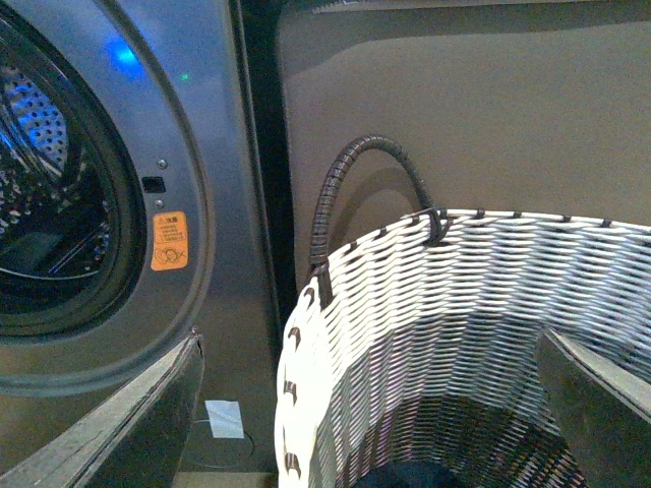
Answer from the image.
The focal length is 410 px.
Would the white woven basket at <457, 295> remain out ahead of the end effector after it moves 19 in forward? nope
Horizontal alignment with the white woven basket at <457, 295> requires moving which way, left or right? right
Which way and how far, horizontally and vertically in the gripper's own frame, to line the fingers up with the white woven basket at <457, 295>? right: 4.9 in, down: 6.9 in
